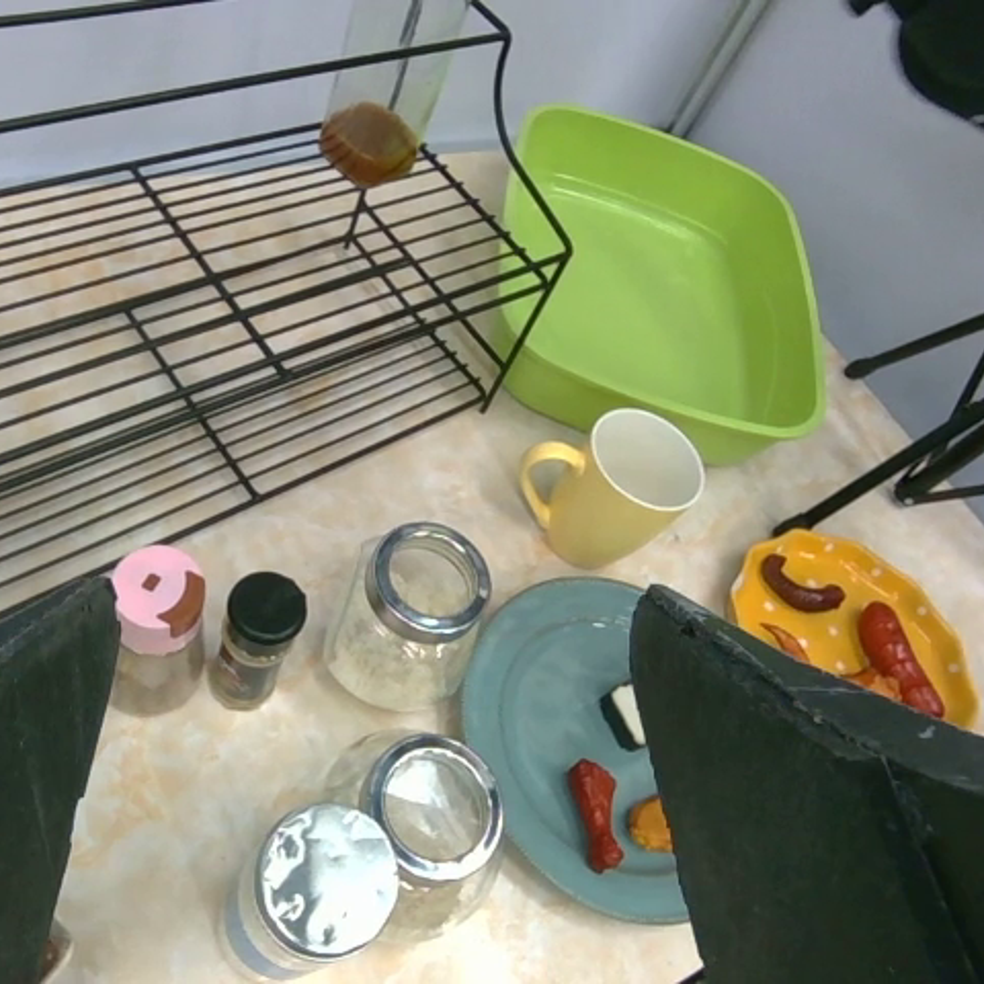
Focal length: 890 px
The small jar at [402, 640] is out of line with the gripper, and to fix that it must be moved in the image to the left.
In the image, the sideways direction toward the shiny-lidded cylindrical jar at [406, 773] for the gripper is right.
